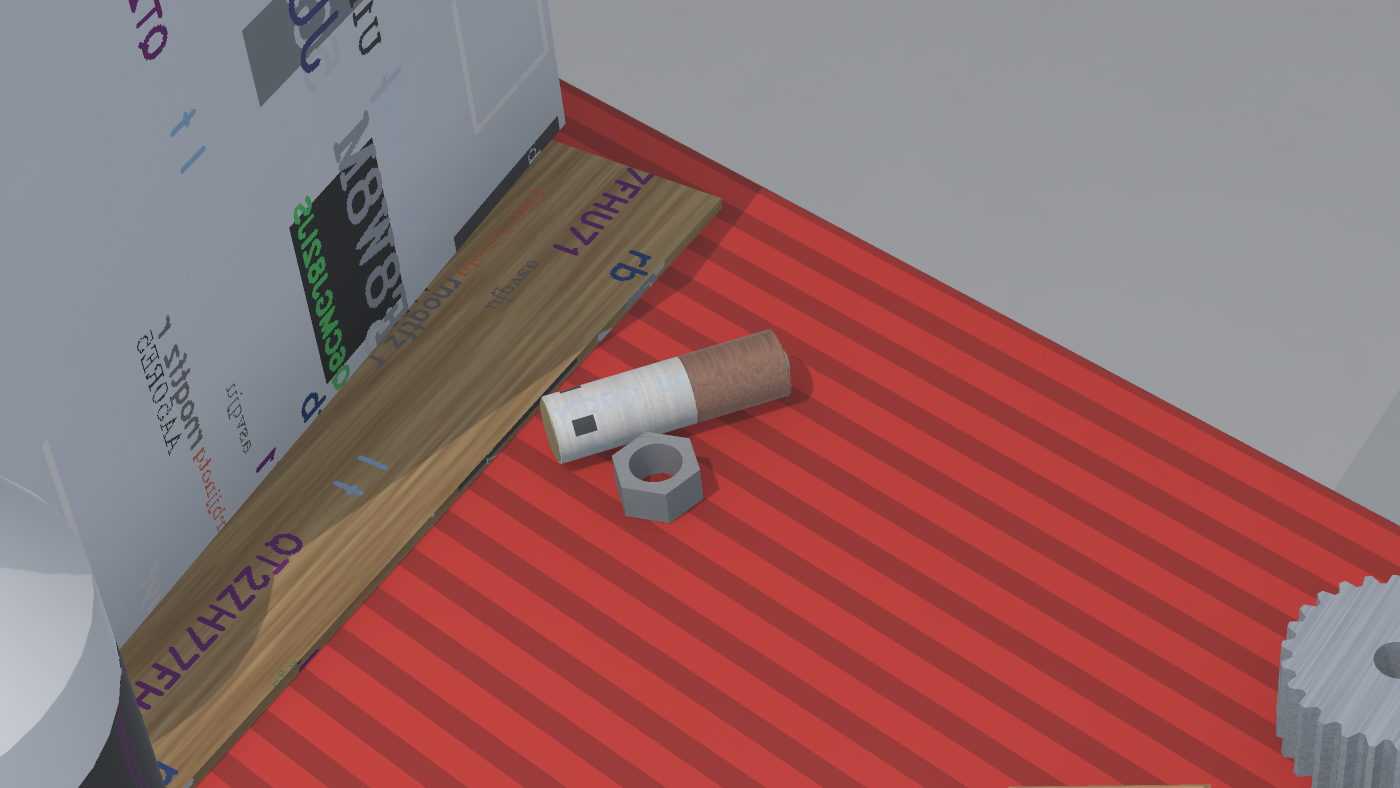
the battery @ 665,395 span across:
1.4 centimeters
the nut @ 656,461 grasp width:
1.7 centimeters
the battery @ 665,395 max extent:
5.1 centimeters
